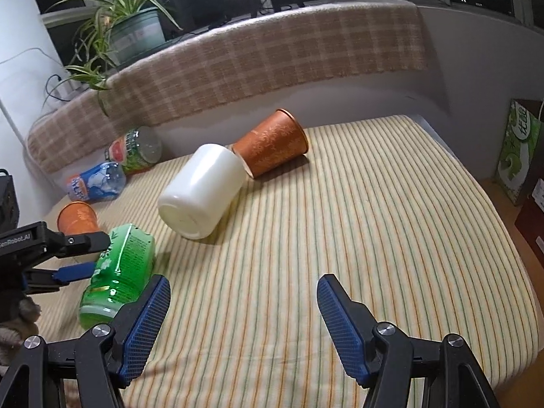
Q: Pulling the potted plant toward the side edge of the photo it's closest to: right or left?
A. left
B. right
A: A. left
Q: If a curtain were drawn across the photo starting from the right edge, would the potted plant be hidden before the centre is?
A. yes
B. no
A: B. no
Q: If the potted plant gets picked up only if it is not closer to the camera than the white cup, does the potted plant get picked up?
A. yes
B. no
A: A. yes
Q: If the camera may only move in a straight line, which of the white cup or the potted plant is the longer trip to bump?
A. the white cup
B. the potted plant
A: B. the potted plant
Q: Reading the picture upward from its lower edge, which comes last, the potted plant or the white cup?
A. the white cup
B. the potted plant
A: B. the potted plant
